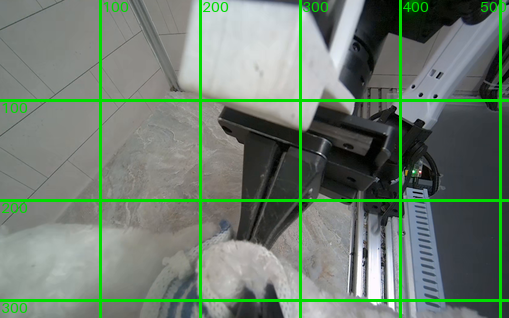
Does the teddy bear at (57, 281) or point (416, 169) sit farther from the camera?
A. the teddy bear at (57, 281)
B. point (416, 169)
B
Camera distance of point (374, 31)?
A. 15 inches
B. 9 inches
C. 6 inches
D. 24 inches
C
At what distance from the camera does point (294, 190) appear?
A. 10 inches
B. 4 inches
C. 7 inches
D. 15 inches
B
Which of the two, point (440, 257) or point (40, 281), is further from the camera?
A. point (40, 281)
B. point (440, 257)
B
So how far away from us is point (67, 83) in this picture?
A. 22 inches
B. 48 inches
A
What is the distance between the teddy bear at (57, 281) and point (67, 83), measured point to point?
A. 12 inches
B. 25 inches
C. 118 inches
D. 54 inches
B
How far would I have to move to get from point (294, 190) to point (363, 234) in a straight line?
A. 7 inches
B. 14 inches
B
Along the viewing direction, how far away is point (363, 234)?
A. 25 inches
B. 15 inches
B
